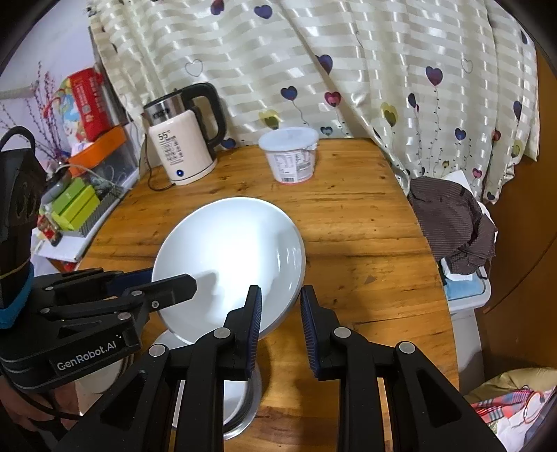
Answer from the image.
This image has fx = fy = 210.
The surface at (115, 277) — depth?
12.3 centimetres
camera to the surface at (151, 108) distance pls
36.5 centimetres
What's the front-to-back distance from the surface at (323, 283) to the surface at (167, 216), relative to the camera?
16.6 centimetres
